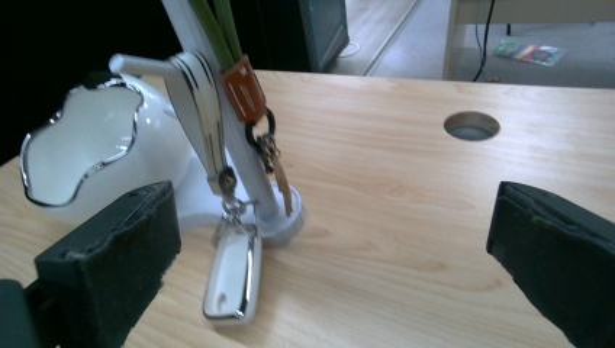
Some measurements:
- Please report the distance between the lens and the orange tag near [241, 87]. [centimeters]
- Roughly 17 cm.
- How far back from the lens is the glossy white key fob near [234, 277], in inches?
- That's 8 in.
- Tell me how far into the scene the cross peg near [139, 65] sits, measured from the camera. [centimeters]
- Around 13 cm.
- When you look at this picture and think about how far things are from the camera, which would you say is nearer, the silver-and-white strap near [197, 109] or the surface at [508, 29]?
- It looks like the silver-and-white strap near [197, 109] is nearer.
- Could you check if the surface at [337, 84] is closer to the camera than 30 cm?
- No
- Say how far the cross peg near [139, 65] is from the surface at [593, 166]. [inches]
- Around 13 in.
